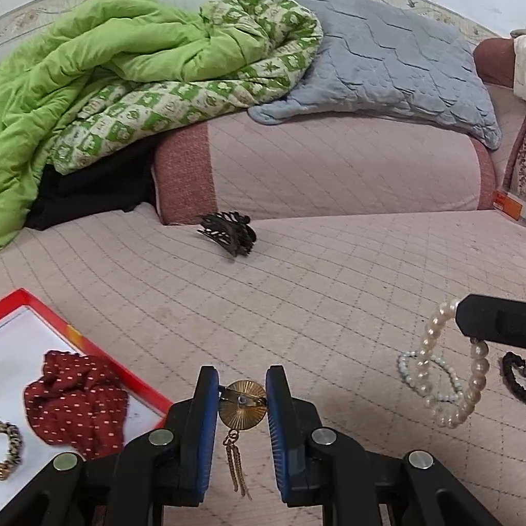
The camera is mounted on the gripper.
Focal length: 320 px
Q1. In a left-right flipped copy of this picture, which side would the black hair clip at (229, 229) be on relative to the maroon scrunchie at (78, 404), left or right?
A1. Left

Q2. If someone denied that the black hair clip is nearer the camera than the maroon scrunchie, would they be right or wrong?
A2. Right

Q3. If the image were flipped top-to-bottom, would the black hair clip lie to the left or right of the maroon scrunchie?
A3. Right

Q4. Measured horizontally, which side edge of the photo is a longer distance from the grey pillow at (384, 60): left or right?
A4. Left

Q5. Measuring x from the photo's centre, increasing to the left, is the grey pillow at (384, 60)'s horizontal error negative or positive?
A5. Negative

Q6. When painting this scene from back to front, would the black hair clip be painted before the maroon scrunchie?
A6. Yes

